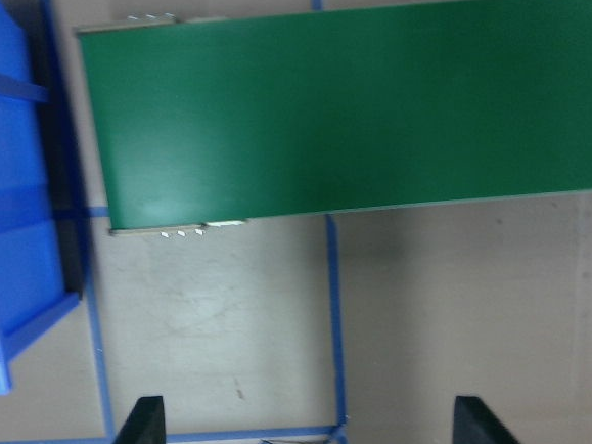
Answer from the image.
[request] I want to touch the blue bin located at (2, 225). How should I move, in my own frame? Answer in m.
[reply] left: 0.223; up: 0.042; forward: 0.204
